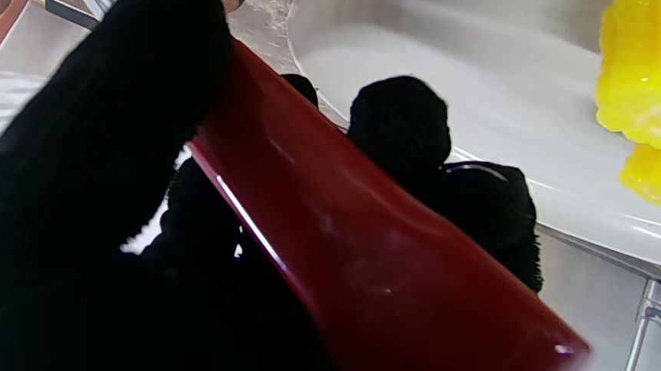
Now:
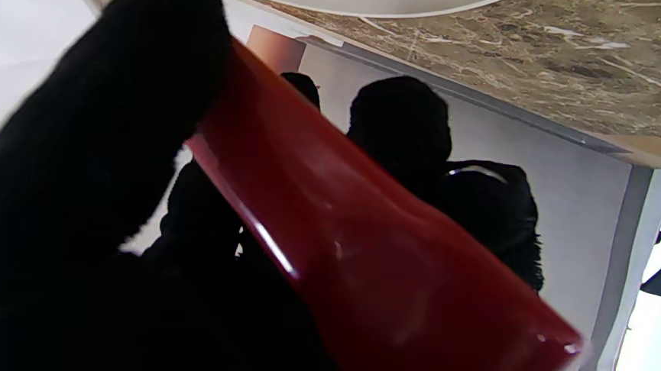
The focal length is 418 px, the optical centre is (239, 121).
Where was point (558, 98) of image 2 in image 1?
out of view
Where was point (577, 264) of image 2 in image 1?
out of view
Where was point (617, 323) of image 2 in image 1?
out of view
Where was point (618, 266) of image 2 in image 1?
out of view
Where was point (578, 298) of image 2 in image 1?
out of view
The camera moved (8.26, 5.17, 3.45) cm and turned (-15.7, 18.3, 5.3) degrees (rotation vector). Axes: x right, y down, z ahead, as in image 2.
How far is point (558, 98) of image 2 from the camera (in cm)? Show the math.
In image 1: out of view, so can't triangulate
Depth by eye ≈ 39.6 cm
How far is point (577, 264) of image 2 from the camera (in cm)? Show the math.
In image 1: out of view, so can't triangulate
Depth by eye ≈ 57.2 cm
